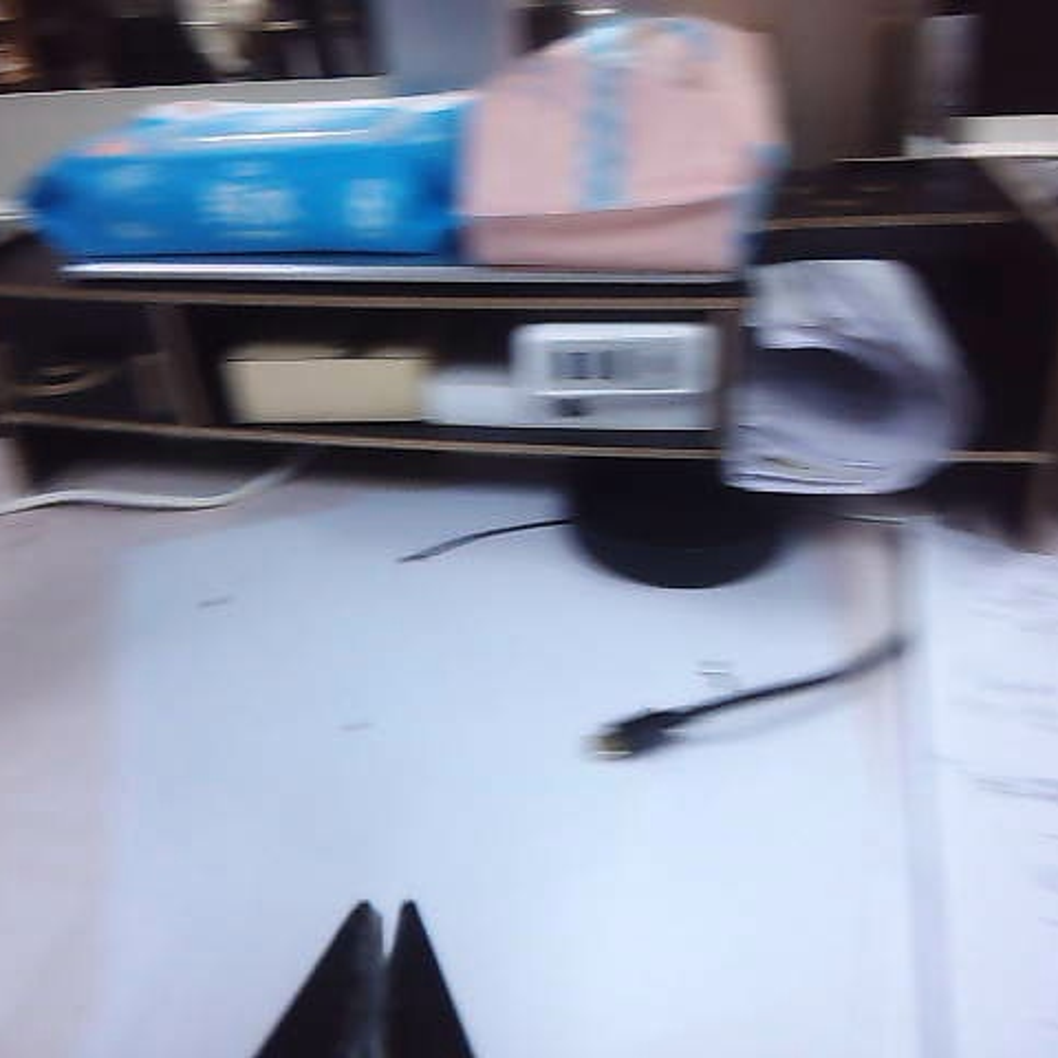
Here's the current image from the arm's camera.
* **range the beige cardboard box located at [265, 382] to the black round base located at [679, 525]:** 198mm
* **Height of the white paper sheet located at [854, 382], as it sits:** 104mm
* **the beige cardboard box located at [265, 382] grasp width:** 34mm
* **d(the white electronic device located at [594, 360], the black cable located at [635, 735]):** 164mm
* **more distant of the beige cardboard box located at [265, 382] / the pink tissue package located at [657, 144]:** the beige cardboard box
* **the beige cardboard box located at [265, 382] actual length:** 92mm
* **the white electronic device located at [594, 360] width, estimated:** 30mm
